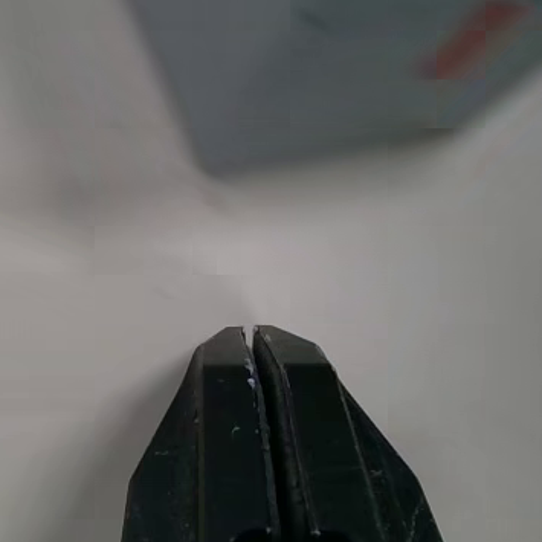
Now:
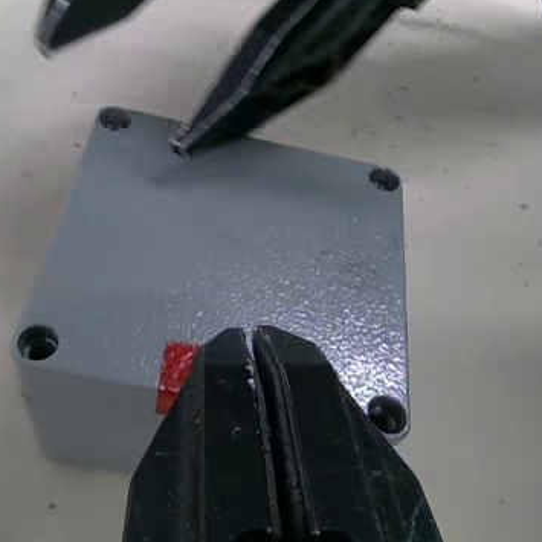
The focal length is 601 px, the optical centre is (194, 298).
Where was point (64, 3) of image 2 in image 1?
out of view
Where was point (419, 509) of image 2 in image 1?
on the gripper
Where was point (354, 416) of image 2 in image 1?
on the gripper
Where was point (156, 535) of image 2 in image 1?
on the gripper
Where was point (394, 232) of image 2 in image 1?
moved
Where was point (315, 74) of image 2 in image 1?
moved
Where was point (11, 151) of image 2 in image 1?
out of view
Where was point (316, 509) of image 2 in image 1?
on the gripper
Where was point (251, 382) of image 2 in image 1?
on the gripper
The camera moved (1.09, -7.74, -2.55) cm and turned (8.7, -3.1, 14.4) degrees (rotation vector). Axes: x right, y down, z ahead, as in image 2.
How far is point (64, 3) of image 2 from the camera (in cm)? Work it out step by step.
Same point in image 1: out of view, so can't triangulate
Estimated depth: about 14.7 cm
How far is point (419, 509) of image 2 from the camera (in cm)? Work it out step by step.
Same point in image 1: it moves with the camera, so can't triangulate
Estimated depth: about 6.2 cm
